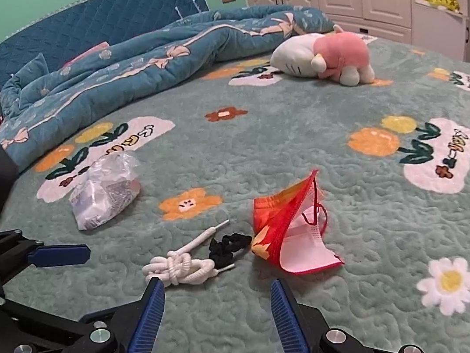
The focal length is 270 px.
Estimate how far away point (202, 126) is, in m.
0.526
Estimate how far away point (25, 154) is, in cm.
60.8
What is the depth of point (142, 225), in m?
0.358
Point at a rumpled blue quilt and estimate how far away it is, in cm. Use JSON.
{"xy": [145, 69], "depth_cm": 73.7}
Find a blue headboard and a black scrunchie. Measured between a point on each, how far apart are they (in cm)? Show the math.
Blue headboard: pixel (93, 20), depth: about 138.3 cm
Black scrunchie: pixel (228, 247), depth: about 28.6 cm
Gap in the image plane: about 165.6 cm
Depth gap = 138.3 - 28.6 = 109.7 cm
Total distance = sqrt(gap in the image plane^2 + depth gap^2) = sqrt(165.6^2 + 109.7^2) = 198.6 cm
